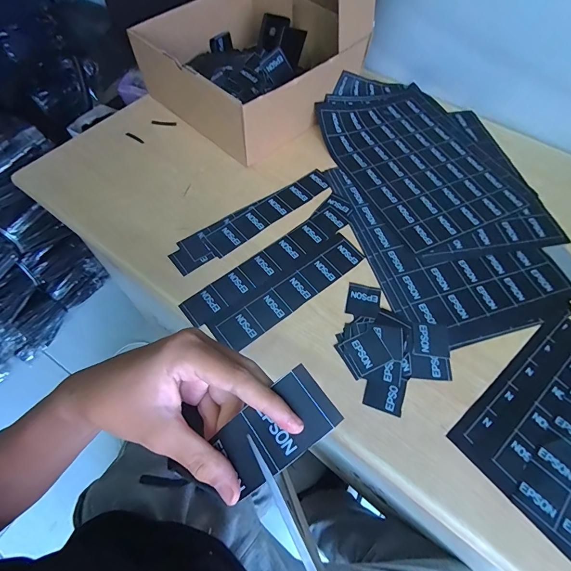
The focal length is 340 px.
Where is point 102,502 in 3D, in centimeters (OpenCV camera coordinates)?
(-24.8, 29.4, 46.6)

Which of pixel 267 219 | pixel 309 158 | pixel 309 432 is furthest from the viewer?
pixel 309 158

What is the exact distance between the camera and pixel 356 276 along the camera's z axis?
0.43 m

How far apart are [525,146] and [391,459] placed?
536mm

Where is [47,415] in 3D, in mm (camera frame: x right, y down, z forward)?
(-157, 86, 227)

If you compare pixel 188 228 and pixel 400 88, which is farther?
pixel 400 88

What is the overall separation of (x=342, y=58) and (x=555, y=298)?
0.43m

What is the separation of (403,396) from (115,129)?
57.1 cm

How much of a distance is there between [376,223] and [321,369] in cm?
22.0

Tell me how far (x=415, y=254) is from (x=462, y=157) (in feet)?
0.72

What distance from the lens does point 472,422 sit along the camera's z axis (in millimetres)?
344

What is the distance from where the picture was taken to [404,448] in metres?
0.33

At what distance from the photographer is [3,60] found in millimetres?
1034

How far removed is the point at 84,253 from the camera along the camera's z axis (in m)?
1.14

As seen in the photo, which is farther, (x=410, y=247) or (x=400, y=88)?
(x=400, y=88)

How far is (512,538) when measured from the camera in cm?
29.5

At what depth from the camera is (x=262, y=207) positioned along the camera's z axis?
480 millimetres

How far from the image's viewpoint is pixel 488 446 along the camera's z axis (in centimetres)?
33.3

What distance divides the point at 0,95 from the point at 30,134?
11.86 inches

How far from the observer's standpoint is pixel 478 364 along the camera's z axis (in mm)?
374

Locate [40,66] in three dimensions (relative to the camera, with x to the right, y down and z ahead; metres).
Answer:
(-0.795, -0.710, 1.116)

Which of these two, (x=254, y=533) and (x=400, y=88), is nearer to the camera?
(x=254, y=533)

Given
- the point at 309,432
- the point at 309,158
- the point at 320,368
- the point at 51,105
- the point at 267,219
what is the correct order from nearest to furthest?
the point at 309,432, the point at 320,368, the point at 267,219, the point at 309,158, the point at 51,105
